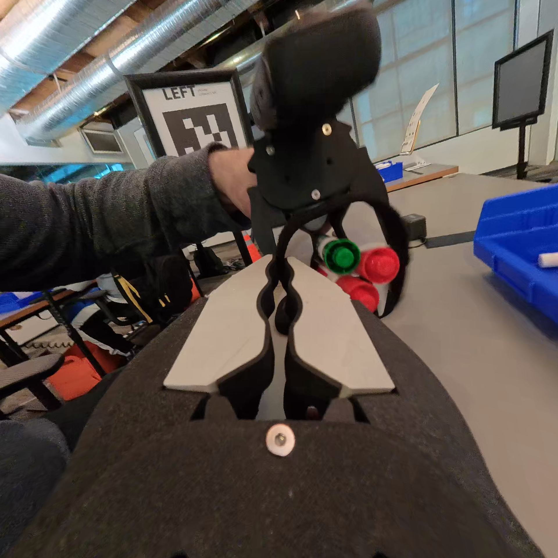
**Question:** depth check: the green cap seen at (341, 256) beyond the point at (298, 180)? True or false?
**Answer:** False.

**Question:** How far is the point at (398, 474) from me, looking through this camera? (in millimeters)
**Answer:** 45 millimeters.

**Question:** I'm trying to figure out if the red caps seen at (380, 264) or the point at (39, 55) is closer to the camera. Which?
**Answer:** The red caps seen at (380, 264).

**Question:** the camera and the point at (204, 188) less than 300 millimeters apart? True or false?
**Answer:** True.

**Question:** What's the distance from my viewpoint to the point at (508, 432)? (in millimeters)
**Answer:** 168 millimeters.

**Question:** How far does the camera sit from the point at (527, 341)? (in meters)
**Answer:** 0.227 meters.

